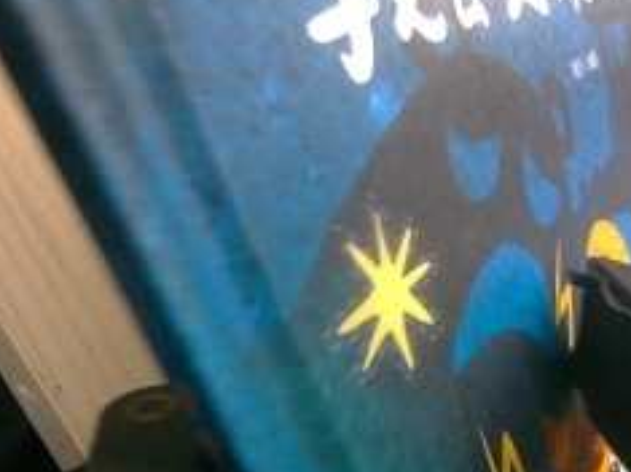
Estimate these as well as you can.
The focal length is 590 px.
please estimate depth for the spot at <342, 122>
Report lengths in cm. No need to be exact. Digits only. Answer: 6
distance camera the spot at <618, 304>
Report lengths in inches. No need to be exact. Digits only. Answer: 3
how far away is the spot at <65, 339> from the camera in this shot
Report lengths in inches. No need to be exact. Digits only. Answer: 5
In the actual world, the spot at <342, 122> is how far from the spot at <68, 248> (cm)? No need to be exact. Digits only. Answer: 11
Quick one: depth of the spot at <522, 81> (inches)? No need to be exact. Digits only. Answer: 4
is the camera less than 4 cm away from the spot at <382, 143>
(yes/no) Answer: No
